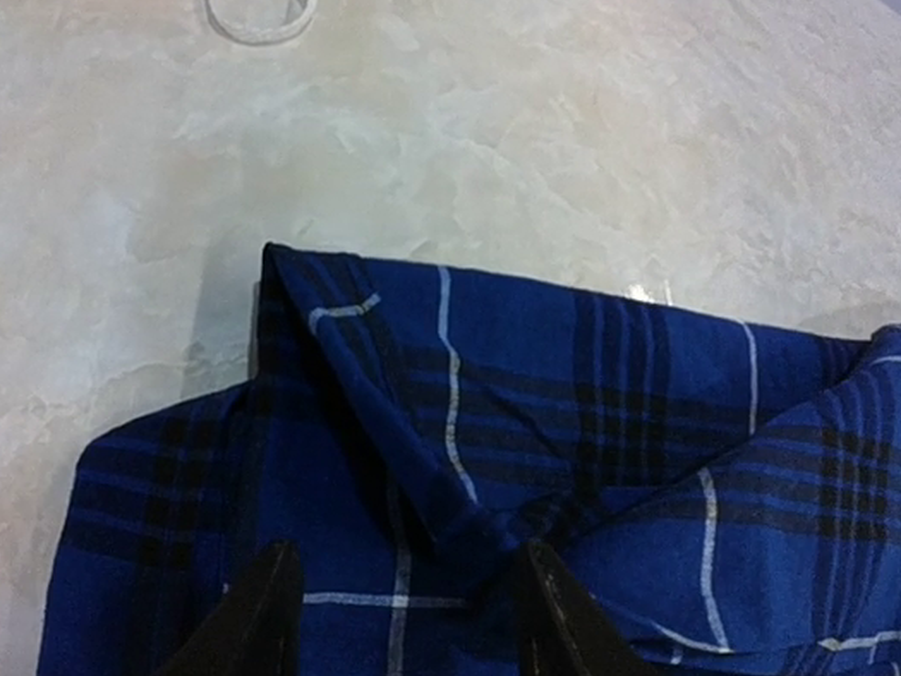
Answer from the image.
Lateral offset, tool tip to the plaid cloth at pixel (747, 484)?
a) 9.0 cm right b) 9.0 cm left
a) 9.0 cm right
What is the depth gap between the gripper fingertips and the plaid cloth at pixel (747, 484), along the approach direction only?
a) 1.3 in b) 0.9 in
a) 1.3 in
